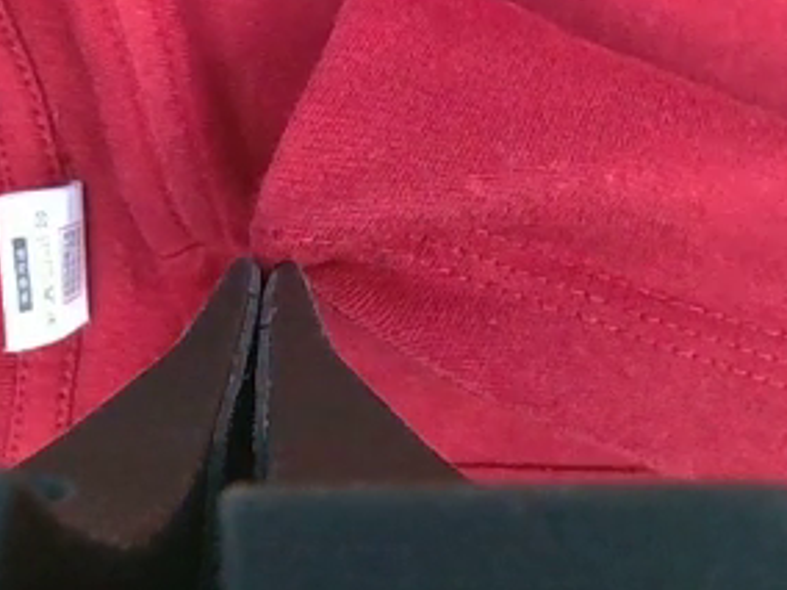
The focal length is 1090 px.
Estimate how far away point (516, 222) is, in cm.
17.1
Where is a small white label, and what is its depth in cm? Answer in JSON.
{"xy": [40, 225], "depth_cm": 18.1}
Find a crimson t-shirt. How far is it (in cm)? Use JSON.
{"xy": [680, 26], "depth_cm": 18.8}
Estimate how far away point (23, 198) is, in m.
0.180
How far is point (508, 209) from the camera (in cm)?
16.9
